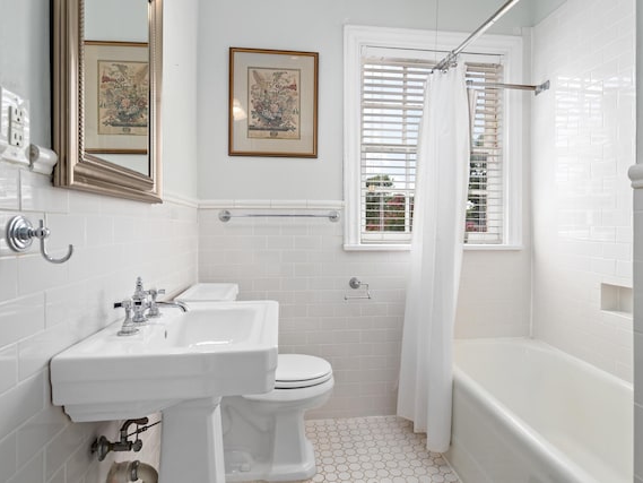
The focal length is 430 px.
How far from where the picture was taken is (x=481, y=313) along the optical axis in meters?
2.65

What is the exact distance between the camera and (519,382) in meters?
2.43

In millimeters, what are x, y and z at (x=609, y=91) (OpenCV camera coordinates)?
(1394, -727, 2034)

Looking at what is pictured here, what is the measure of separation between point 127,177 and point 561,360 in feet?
7.59

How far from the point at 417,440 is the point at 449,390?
0.44 metres

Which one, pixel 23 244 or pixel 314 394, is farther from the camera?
pixel 314 394

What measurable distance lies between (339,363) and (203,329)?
1.29 meters

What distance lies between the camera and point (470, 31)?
265cm

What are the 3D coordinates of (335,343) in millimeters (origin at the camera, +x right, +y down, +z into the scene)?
(82, 608, 2555)

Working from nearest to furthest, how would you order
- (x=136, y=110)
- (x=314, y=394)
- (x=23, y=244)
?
1. (x=23, y=244)
2. (x=136, y=110)
3. (x=314, y=394)

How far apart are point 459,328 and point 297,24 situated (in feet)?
6.82

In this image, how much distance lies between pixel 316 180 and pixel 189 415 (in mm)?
1676

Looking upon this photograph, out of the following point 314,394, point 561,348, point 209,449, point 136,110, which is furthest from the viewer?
point 561,348

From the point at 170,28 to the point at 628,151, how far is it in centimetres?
213

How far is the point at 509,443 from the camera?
5.06ft

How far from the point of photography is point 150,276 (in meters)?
1.64

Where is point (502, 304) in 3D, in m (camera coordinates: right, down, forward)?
(1.14, 0.40, 2.66)

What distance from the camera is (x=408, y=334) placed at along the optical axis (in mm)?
2387

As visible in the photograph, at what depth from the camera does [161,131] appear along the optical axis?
1680 mm

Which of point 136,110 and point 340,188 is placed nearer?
point 136,110

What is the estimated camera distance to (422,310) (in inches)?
88.5

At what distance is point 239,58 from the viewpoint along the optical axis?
8.15 feet

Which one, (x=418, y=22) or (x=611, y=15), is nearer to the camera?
(x=611, y=15)
